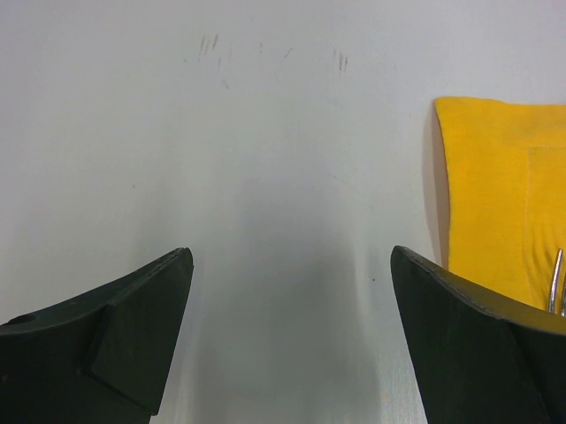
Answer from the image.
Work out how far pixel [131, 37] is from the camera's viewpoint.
about 24.0 centimetres
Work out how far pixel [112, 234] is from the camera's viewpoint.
about 18.6 centimetres
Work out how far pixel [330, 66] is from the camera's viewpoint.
about 23.0 centimetres
